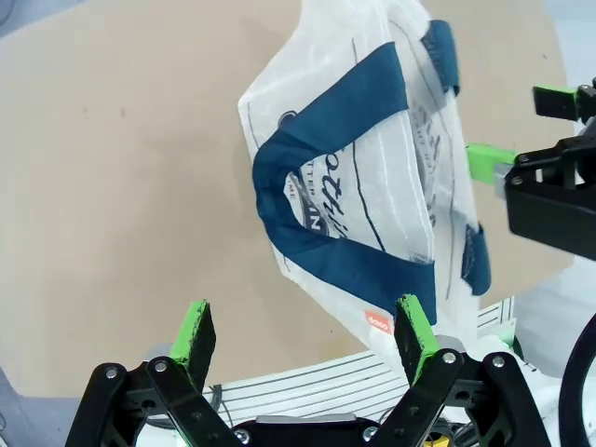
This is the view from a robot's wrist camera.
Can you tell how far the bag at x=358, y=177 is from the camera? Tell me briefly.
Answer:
The bag at x=358, y=177 is at a depth of 20.6 centimetres.
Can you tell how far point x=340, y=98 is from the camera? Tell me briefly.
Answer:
Point x=340, y=98 is at a depth of 19.0 centimetres.
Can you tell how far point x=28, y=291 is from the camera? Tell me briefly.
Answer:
Point x=28, y=291 is at a depth of 39.7 centimetres.
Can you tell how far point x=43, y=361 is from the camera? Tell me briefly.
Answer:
Point x=43, y=361 is at a depth of 41.5 centimetres.
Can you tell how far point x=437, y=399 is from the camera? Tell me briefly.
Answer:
Point x=437, y=399 is at a depth of 7.8 centimetres.
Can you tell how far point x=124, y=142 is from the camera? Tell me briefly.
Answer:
Point x=124, y=142 is at a depth of 39.5 centimetres.
